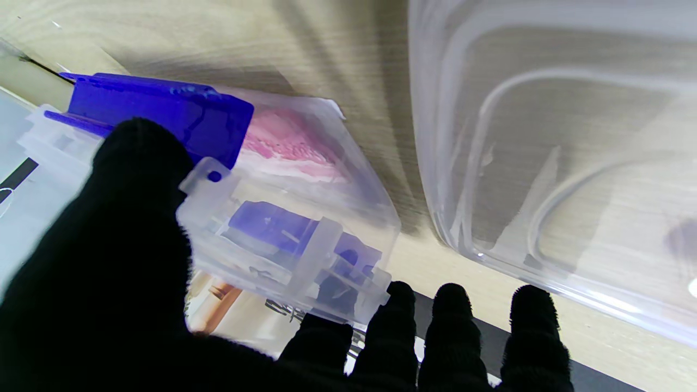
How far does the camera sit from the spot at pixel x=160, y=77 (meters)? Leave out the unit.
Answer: 0.172
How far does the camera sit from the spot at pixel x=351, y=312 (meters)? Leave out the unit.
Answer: 0.117
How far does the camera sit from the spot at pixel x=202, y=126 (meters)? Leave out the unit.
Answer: 0.097
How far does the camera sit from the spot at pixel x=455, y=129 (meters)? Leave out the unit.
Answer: 0.089
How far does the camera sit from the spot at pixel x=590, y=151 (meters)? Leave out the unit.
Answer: 0.073
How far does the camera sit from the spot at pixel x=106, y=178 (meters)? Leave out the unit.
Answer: 0.062
